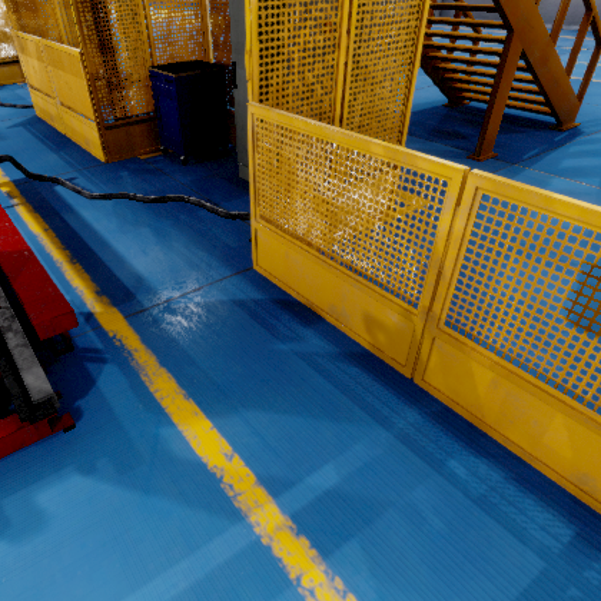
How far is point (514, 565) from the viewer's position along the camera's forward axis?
7.58ft

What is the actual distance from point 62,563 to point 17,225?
4470 millimetres

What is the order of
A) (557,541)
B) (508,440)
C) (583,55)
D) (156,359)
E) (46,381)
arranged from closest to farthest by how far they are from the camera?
(557,541)
(46,381)
(508,440)
(156,359)
(583,55)

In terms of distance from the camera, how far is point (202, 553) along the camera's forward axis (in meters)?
2.24

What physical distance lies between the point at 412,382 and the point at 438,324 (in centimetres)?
55

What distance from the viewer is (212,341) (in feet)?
12.0

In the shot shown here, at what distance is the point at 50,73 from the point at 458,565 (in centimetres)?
903

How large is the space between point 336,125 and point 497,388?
2.81 meters

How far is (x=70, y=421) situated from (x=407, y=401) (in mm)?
2274

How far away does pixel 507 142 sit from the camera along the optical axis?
7903mm

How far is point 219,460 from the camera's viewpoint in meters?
2.72

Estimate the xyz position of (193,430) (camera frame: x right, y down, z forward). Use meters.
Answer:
(-0.71, 0.86, 2.90)

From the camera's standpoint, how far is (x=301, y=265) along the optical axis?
3.99 metres

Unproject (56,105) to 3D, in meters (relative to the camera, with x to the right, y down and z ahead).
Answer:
(-4.41, -3.48, 8.11)

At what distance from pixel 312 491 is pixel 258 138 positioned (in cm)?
284

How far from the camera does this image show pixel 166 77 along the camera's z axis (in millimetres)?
6459

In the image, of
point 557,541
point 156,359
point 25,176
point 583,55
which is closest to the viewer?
point 557,541

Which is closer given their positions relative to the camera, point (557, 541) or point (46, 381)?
point (557, 541)

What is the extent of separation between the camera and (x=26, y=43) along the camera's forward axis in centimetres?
826

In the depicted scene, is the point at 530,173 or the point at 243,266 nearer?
the point at 243,266

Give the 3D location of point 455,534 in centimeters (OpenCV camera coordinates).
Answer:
(81, 125, 243)

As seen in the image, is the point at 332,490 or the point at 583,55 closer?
the point at 332,490

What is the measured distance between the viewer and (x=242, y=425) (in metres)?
2.95
